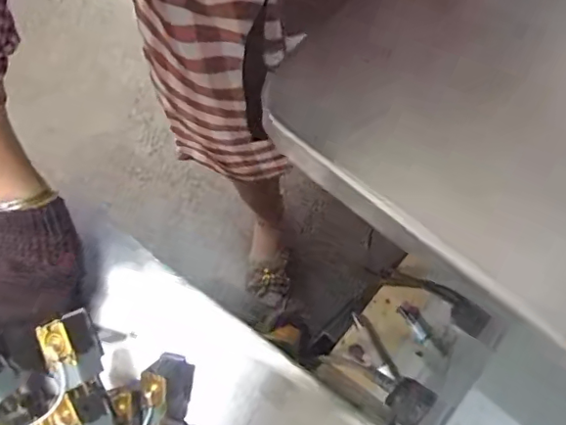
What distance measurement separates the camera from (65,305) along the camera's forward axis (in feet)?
1.552

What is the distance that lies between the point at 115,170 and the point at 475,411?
3.613ft

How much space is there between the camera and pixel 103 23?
4.351 feet

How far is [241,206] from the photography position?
1.259 metres

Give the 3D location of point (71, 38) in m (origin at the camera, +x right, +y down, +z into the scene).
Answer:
(-0.501, -0.412, 1.280)

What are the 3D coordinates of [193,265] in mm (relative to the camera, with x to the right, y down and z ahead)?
(-202, 119, 1220)

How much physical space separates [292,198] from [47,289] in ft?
2.564

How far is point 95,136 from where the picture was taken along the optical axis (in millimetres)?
1304

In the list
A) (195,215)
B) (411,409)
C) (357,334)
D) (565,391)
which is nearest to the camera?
(565,391)

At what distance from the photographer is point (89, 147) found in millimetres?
1287

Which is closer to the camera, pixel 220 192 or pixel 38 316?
pixel 38 316

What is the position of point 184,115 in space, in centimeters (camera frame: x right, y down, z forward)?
(-11.0, -10.8, 60.6)

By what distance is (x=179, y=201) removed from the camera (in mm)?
1291

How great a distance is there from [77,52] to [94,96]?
0.353 ft

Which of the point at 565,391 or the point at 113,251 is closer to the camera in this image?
the point at 565,391

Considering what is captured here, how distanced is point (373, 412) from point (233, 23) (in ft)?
1.225

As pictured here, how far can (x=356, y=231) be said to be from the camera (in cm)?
124.3

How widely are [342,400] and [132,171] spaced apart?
94.2 centimetres

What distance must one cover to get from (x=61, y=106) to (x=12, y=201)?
3.018 feet

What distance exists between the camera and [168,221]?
1270 mm

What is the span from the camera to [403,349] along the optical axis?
1.804ft

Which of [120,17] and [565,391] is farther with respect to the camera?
[120,17]

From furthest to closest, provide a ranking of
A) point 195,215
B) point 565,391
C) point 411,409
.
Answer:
1. point 195,215
2. point 411,409
3. point 565,391
